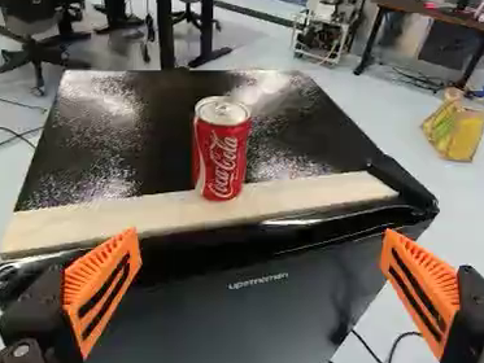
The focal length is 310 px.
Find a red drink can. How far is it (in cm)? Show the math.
Position in the image: (222, 151)
Edge pixels: (221, 96), (221, 200)
Size in the image = 200 - 96 = 104 px
Physical size: about 11.2 cm
Distance from the camera = focal length * physical size / size in the image = 310 * 11.2 / 104 = 33.4 cm
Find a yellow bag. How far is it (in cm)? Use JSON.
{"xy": [457, 127], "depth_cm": 191.3}
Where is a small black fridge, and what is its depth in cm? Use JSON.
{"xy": [221, 336], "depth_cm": 42.6}
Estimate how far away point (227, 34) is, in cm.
337.3
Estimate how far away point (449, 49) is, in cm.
290.2
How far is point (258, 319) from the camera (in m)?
0.425
